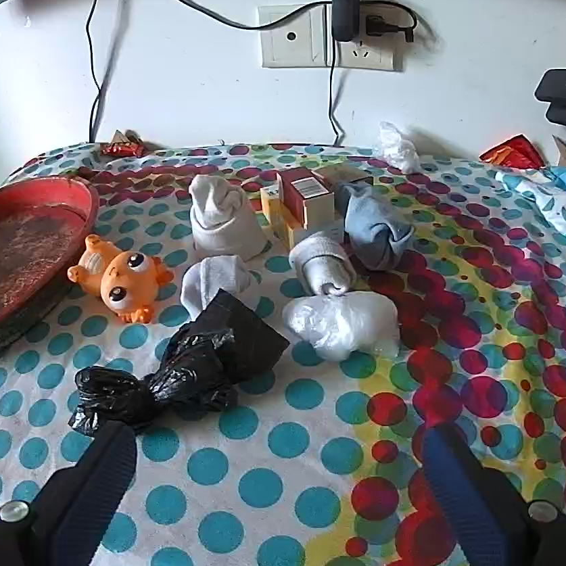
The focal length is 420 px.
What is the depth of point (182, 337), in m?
0.273
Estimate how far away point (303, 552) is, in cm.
18.7
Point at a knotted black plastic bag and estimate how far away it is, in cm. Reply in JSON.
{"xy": [225, 347], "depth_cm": 24.8}
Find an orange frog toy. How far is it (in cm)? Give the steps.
Location: (128, 279)
Edges: (104, 303), (135, 251)
Apparent size = sqrt((135 - 104)**2 + (303 - 251)**2) = 61 px
True size ~ 4.6 cm
Distance = focal length * true size / apparent size = 420 * 4.6 / 61 = 31.7 cm
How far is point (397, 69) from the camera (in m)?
0.443
